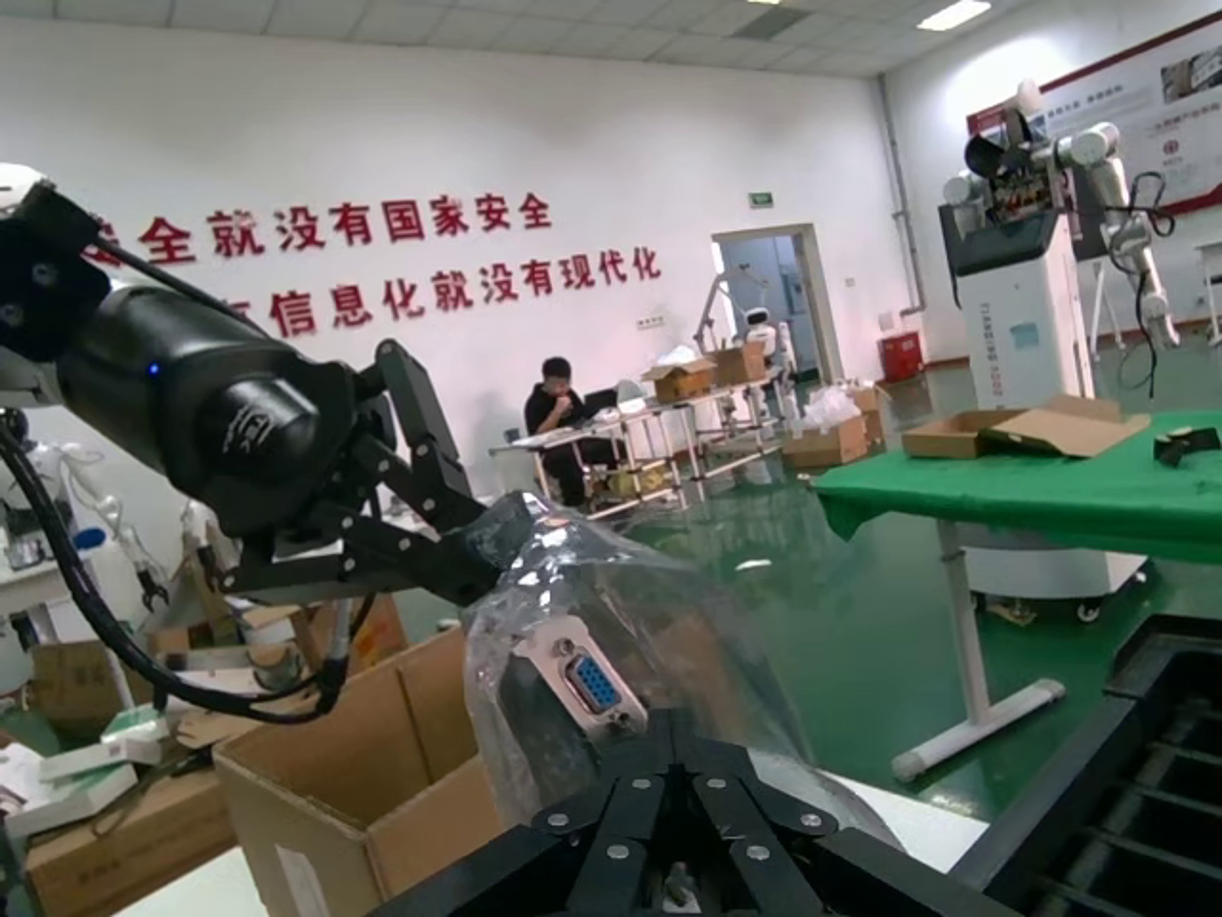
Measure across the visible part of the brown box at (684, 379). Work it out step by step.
Real span ≈ 39.4 cm
Edge pixels: (655, 386), (713, 374)
Apparent span = √((713 - 655)² + (386 - 374)²) = 59 px
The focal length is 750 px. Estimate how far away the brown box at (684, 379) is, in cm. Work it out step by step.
Distance = focal length × real span / apparent span = 750 × 39.4 / 59 = 500.8 cm
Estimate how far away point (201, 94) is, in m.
4.395
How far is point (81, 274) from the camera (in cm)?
29.3
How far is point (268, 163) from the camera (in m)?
4.579
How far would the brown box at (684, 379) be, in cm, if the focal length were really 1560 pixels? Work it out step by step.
Distance = focal length × real span / apparent span = 1560 × 39.4 / 59 = 1041.8 cm
